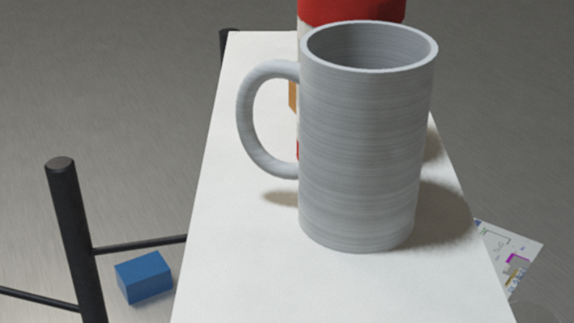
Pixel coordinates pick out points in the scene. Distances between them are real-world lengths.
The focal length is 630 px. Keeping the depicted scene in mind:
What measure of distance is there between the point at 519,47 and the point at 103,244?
1.232m

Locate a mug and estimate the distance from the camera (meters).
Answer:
(352, 130), 0.294 meters

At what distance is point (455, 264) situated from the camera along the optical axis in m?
0.326

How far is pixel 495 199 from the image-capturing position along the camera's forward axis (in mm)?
1125

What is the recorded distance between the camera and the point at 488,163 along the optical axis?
1224 mm

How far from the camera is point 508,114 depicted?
1.394 metres

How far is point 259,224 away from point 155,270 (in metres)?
0.594

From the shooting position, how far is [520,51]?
5.551 feet

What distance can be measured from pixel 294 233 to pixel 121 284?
62.2 centimetres

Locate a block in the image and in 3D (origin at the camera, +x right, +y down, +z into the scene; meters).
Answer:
(143, 277), at (-0.204, 0.165, 0.897)

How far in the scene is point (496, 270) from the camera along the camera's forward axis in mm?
968

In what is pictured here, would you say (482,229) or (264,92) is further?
(482,229)

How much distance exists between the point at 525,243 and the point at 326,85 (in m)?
0.835

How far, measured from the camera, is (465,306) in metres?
0.301

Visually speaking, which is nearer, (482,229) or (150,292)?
(150,292)

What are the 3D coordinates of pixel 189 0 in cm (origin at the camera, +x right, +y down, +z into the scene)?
(-31.8, -52.3, 206.2)

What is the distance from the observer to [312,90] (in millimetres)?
298

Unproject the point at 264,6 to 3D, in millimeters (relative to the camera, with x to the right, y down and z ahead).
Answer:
(-72, -486, 2004)
